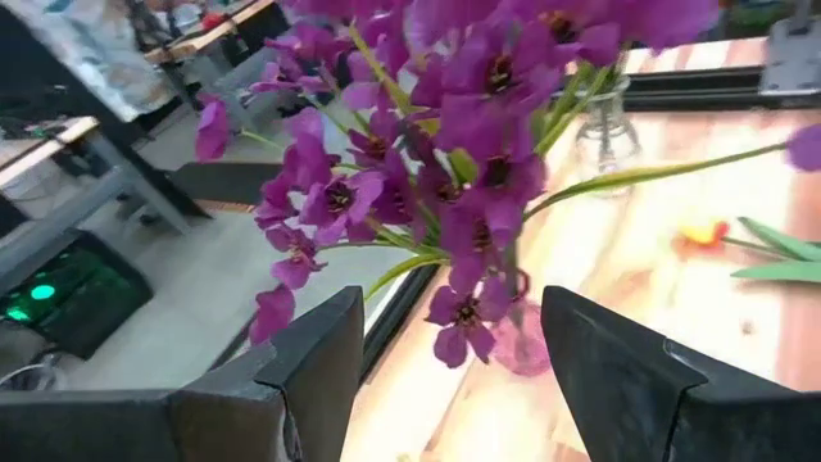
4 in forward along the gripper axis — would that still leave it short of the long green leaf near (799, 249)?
Yes
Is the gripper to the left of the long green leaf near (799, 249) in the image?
Yes
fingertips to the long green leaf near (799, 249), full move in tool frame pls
Move the gripper 12.7 in to the right, 3.1 in down and 9.2 in forward.
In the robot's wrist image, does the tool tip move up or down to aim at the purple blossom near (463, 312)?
Move the hand down.
